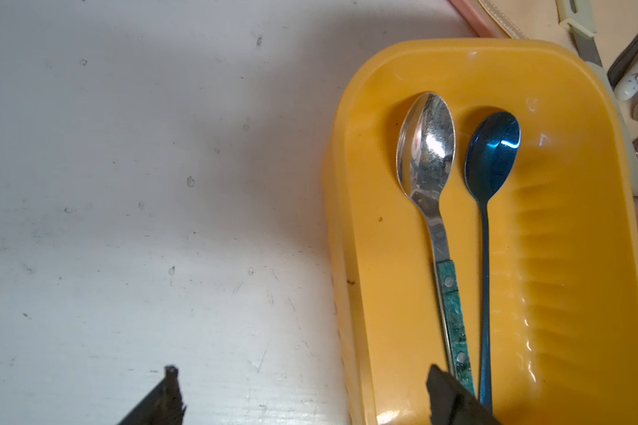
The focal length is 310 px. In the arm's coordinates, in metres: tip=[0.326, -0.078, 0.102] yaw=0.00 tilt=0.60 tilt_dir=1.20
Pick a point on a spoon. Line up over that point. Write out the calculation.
Spoon: pixel (493, 148)
Where the gripper would land: (267, 315)
Error right in the image ≈ 0.142 m
Error up in the image ≈ 0.096 m
Image right, in the arm's axes = (cos(yaw), sin(yaw)) = (cos(0.00), sin(0.00)) = (1.000, 0.000)
Image up, in the arm's axes = (-sin(yaw), cos(yaw)) = (0.000, 1.000)
Move = error right × image right + error up × image up = 0.142 × (1.000, 0.000) + 0.096 × (0.000, 1.000) = (0.142, 0.096) m
Goal = tip + move = (0.326, -0.078) + (0.142, 0.096) = (0.468, 0.018) m
Distance to move = √(0.142² + 0.096²) = 0.171 m
Lined up before the move (within 0.02 m)? 0.171 ≥ 0.02, so no
